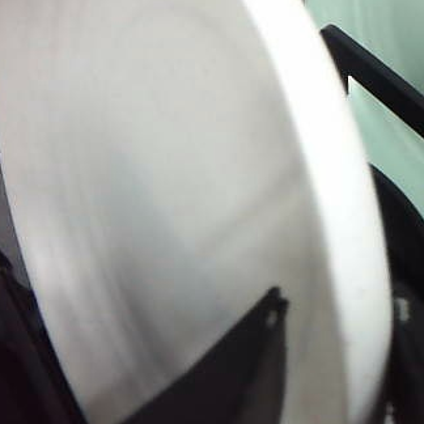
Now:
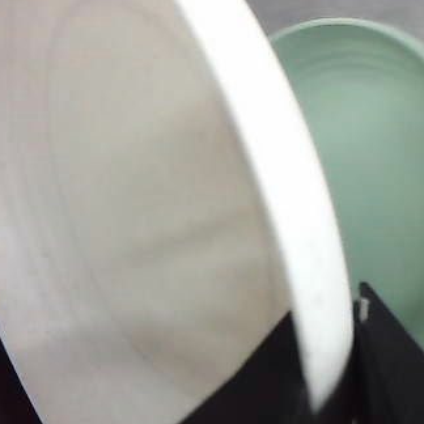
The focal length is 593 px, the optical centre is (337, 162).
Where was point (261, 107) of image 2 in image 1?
moved
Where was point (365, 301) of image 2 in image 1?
on the gripper
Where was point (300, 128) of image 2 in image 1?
moved
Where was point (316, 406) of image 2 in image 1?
on the gripper
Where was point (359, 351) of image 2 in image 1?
on the gripper
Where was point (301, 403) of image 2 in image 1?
on the gripper
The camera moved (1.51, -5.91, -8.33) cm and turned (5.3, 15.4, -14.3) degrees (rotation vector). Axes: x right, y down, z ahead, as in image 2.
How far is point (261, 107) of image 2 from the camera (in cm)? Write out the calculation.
In image 1: it moved, so can't triangulate
Estimated depth ≈ 8.3 cm
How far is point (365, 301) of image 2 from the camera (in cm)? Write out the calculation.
In image 1: it moves with the camera, so can't triangulate
Estimated depth ≈ 11.8 cm
